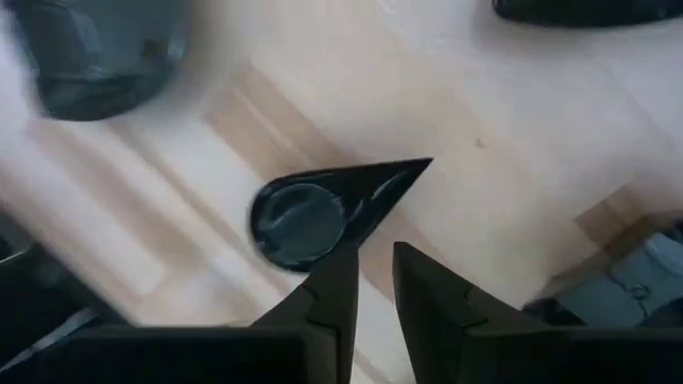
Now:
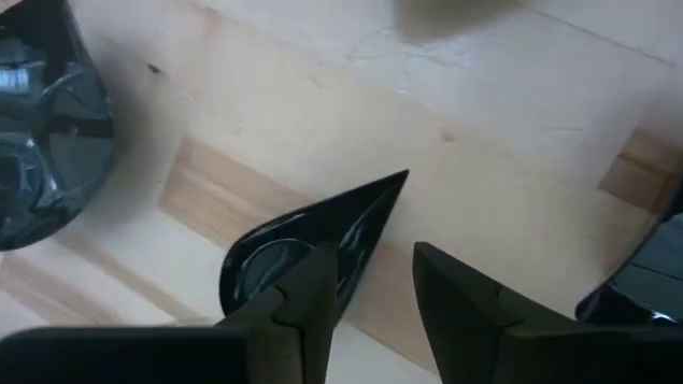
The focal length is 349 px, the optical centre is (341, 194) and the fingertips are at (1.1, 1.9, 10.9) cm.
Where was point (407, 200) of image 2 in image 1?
[424, 182]
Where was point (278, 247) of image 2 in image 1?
[305, 190]
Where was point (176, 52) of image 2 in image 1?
out of view
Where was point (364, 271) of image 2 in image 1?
[375, 230]
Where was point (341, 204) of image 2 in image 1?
[373, 173]
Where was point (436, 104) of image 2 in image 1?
[480, 111]
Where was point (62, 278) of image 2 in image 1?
[101, 153]
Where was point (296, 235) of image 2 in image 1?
[322, 185]
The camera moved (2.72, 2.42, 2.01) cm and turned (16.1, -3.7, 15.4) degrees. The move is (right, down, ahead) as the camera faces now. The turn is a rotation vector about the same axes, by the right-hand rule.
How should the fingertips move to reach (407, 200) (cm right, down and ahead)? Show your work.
In image 1: (424, 182)
Lens distortion: small
Without the rotation = (424, 182) rotated by (-16.1, 3.7, -15.4) degrees = (457, 255)
Parallax in y = 255 − 200 = 55 px
Pixels from centre = 255 − 194 = 61 px
Depth = (focal length × move down − pixels from centre × move ahead) ÷ parallax = (349 × 2.42 − 61 × 2.01) ÷ 55 = (844.58 − 122.61) ÷ 55 = 721.97 ÷ 55 = 13.1 cm
Right of the camera = (x − centre x) × depth ÷ focal length = (407 − 341) × 13.1 ÷ 349 = 2.5 cm
Down from the camera = (y − centre y) × depth ÷ focal length = (200 − 194) × 13.1 ÷ 349 = 0.2 cm
From the fingertips = (right, down, depth) − fingertips = (2.5, 0.2, 13.1) − (1.1, 1.9, 10.9) = (1.4, -1.7, 2.2) cm
Would closing now pinch that exact spot? no
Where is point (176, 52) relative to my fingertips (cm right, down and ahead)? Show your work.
In image 1: out of view, so can't triangulate
Depth ≈ 15.2 cm
Right of the camera ≈ -7.3 cm
Down from the camera ≈ -6.3 cm
From the fingertips = (right, down, depth) − fingertips = (-7.3, -6.3, 15.2) − (1.1, 1.9, 10.9) = (-8.4, -8.2, 4.3) cm
Would closing now pinch that exact spot? no
